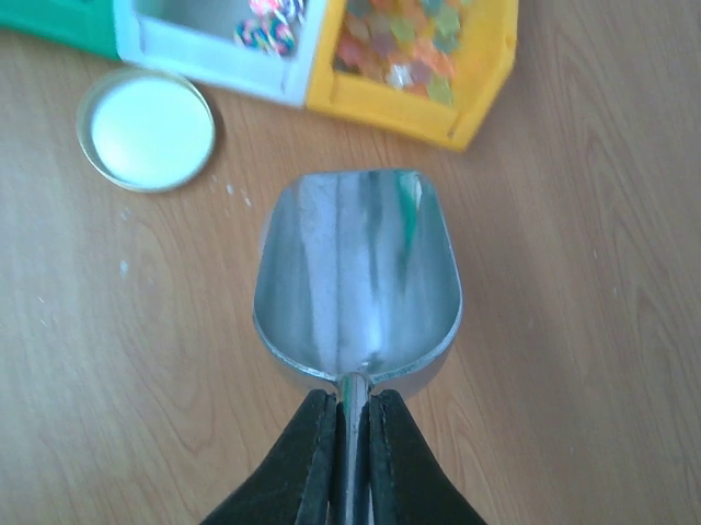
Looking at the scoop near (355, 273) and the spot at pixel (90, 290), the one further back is the spot at pixel (90, 290).
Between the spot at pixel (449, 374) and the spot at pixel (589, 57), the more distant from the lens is the spot at pixel (589, 57).
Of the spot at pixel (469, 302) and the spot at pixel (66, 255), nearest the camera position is the spot at pixel (66, 255).
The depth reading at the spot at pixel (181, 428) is 0.286m.
